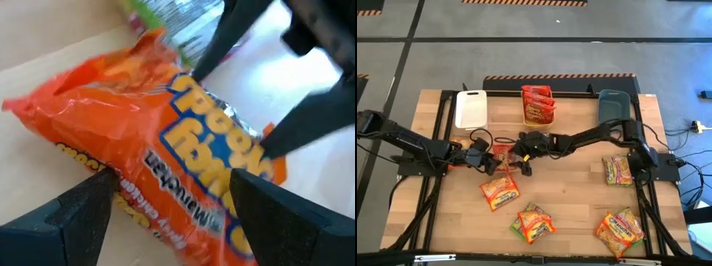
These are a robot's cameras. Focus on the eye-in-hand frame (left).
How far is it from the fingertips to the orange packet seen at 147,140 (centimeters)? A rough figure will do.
2 cm.
